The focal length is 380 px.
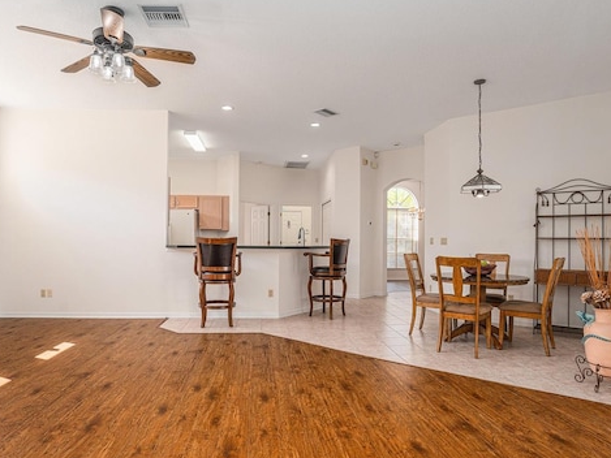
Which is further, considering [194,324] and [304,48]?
[194,324]

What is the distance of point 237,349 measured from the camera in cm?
383

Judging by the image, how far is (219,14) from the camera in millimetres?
3051

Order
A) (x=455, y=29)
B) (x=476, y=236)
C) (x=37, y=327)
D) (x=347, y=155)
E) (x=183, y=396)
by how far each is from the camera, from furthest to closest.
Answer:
(x=347, y=155)
(x=476, y=236)
(x=37, y=327)
(x=455, y=29)
(x=183, y=396)

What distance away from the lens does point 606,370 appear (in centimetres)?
282

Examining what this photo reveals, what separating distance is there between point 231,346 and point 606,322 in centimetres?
320

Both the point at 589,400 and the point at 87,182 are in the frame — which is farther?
the point at 87,182

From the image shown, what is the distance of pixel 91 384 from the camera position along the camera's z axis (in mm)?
2812

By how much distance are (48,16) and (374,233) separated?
238 inches

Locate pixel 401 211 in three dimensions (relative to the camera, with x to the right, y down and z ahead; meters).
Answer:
(2.70, -0.48, 10.90)

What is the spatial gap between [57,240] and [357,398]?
4670mm

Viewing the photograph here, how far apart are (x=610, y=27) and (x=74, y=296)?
658cm

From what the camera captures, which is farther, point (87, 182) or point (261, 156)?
point (261, 156)

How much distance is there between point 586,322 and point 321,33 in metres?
3.18

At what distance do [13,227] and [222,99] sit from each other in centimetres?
336

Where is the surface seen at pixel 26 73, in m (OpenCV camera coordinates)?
(-3.02, -1.68, 4.10)

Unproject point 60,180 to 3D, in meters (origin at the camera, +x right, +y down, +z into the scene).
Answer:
(-3.39, -0.67, 5.21)

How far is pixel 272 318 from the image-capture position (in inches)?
211

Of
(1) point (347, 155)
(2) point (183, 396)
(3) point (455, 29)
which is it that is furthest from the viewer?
(1) point (347, 155)

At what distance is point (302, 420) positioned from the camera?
7.46ft

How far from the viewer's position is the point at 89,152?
17.3 ft

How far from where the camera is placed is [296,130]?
6.30m

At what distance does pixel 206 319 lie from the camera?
16.6 feet
